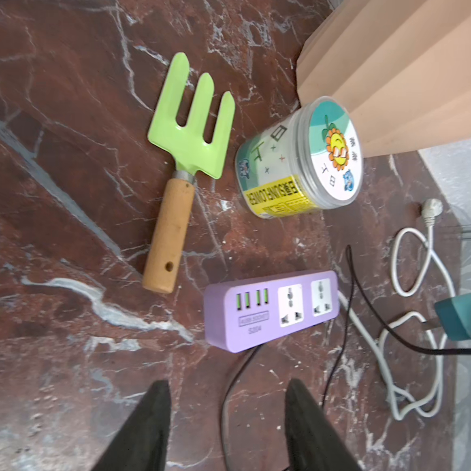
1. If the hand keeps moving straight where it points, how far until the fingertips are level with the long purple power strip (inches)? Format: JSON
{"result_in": 5.0}
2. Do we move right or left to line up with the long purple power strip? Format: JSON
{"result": "right"}
